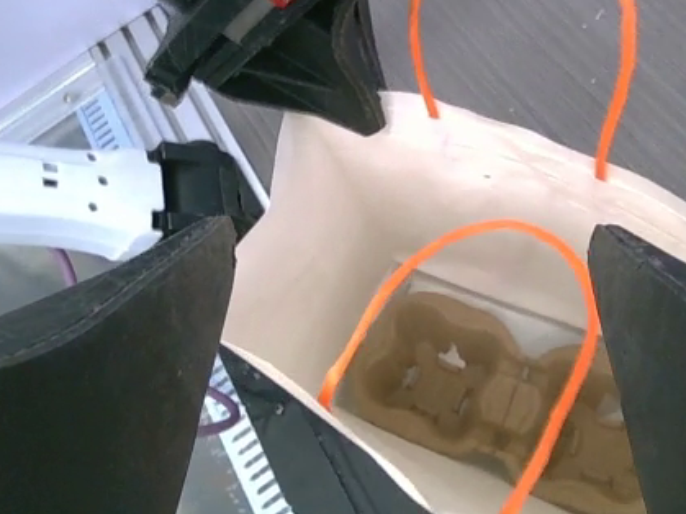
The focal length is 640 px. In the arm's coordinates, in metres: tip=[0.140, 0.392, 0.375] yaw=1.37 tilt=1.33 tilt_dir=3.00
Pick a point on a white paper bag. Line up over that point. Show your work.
White paper bag: pixel (357, 200)
Spot straight below the gripper: (522, 391)
Gap right in the image: about -0.073 m
Gap up in the image: about 0.087 m
Image right, in the arm's axes = (cos(yaw), sin(yaw)) = (cos(1.37), sin(1.37)) = (0.199, 0.980)
Image up, in the arm's axes = (-sin(yaw), cos(yaw)) = (-0.980, 0.199)
Move = gap right * image right + gap up * image up = -0.073 * (0.199, 0.980) + 0.087 * (-0.980, 0.199) = (-0.100, -0.054) m
Target = tip + move = (0.140, 0.392) + (-0.100, -0.054) = (0.040, 0.338) m
Distance to move = sqrt((-0.100)^2 + (-0.054)^2) = 0.114 m
Lined up before moving (within 0.02 m)? 0.114 >= 0.02, so no
